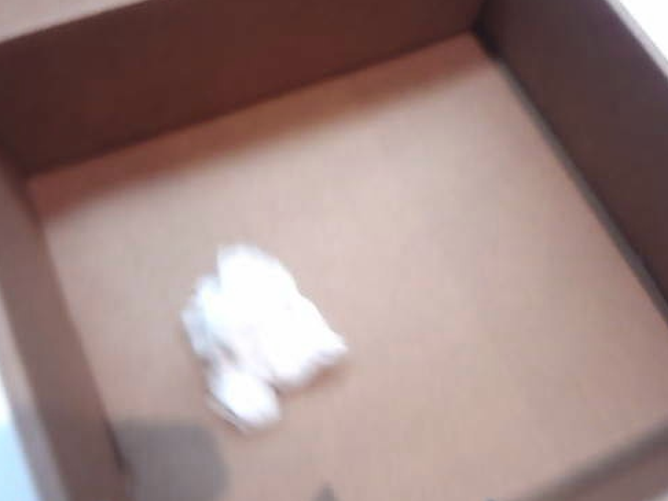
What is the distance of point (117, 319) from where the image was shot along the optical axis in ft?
0.699

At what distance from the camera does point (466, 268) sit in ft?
0.743

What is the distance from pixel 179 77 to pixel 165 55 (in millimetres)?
11

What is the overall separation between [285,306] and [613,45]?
138mm

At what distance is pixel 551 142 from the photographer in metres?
0.249

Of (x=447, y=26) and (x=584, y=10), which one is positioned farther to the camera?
(x=447, y=26)

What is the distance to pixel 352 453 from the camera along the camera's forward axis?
0.199m

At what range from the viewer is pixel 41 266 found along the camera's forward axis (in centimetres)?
20.3

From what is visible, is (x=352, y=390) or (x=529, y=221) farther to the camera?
(x=529, y=221)

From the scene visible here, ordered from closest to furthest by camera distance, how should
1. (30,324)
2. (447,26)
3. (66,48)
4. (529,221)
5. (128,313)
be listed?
(30,324) → (66,48) → (128,313) → (529,221) → (447,26)

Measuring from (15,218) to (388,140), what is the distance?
0.437 ft

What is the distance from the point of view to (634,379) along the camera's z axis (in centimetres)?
21.3

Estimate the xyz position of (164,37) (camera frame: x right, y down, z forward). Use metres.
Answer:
(-0.054, -0.068, 0.205)

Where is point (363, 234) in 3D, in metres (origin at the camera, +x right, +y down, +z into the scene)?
(0.011, -0.006, 0.230)

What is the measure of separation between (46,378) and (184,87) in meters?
0.115

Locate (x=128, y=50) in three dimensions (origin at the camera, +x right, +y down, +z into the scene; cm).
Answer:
(-6.4, -6.3, 20.3)

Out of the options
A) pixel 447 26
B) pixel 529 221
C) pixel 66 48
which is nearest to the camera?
pixel 66 48

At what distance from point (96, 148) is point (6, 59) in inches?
2.02

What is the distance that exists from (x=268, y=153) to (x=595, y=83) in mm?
120

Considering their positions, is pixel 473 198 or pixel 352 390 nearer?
pixel 352 390

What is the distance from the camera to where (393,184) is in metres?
0.239

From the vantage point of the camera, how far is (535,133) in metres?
0.251

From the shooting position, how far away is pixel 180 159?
0.781 ft
